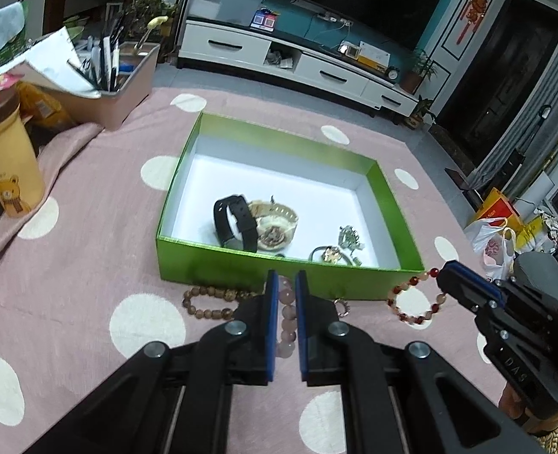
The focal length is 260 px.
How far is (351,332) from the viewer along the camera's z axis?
0.260 feet

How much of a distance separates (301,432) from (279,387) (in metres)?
0.052

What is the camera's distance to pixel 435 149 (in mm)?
2256

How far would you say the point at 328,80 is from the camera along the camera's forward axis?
1.750 m

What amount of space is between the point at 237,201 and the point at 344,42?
218.6cm

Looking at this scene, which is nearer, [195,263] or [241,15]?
[195,263]

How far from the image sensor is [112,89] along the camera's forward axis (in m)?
0.309

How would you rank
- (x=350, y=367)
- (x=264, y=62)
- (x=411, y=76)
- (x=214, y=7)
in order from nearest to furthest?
(x=350, y=367) < (x=214, y=7) < (x=264, y=62) < (x=411, y=76)

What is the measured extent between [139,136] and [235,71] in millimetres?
1619

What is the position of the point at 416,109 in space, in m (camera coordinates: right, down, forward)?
(1.387, -1.167, 2.198)

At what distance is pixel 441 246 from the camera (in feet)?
1.434

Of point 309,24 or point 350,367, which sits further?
point 309,24

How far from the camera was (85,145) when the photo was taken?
11.72 inches

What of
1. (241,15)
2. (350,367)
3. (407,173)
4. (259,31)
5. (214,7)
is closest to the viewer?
(350,367)

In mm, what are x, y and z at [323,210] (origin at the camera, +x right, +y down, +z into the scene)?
(66, -25, 380)

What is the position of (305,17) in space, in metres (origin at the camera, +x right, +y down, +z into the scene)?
(0.202, -1.627, 1.566)

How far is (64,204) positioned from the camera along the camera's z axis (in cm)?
23.6

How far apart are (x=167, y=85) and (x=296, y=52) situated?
949 mm

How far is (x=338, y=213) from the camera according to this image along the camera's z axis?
0.387 m

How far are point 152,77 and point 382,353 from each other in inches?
21.49

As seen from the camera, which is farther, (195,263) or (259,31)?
(259,31)

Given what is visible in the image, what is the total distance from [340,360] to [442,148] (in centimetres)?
304.9

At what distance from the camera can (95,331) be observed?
0.180 meters
